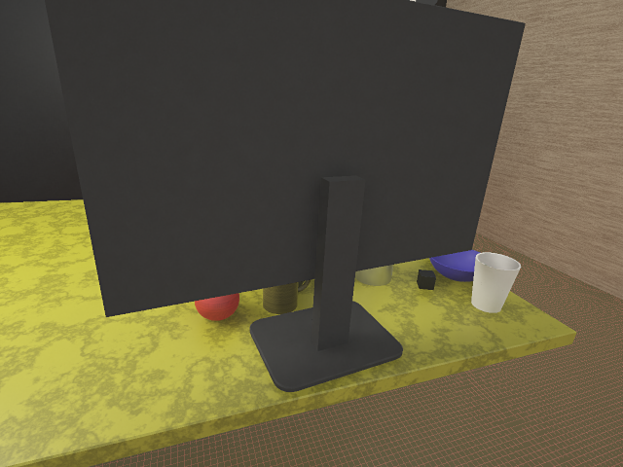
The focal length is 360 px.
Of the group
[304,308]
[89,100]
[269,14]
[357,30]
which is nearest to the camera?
[89,100]

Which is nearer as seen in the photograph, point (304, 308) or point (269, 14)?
point (269, 14)

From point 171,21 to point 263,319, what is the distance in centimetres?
45.7

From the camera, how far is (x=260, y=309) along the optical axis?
0.670 metres

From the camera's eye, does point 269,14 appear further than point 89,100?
Yes

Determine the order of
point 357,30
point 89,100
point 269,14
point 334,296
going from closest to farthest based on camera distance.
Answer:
point 89,100, point 269,14, point 357,30, point 334,296

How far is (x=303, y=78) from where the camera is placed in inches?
16.61

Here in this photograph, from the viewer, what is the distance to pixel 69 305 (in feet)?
2.136

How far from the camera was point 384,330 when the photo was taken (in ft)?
2.016

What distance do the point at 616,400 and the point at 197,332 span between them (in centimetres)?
196.1

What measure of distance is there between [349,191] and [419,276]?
391 mm

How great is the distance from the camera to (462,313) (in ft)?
2.272

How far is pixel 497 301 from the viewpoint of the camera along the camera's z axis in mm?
686

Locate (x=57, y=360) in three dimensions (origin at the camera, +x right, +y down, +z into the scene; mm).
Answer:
(-373, 187, 524)

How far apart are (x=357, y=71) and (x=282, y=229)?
0.223 metres

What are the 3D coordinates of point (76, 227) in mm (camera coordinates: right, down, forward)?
(-662, -18, 1002)

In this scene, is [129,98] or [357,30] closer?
[129,98]

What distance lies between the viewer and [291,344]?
0.567 m

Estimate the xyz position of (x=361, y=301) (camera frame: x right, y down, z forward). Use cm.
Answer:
(10.1, 13.6, 71.7)

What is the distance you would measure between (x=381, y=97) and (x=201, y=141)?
0.243m

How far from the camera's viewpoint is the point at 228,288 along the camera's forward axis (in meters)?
0.479

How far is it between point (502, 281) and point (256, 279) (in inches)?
18.39

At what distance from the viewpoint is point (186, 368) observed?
20.55 inches
